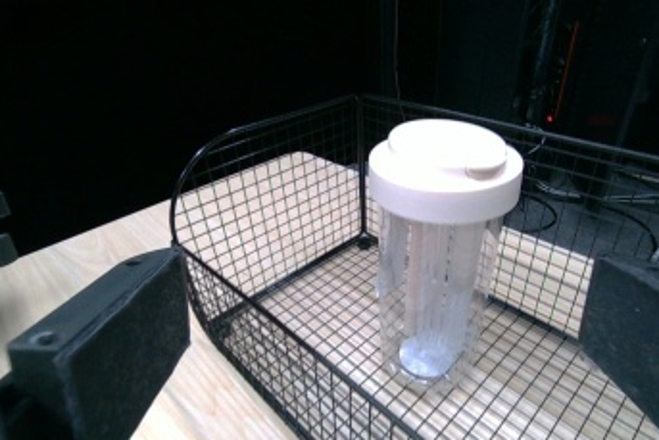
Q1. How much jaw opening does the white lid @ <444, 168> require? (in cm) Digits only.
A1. 8

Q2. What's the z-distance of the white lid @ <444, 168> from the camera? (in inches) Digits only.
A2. 8

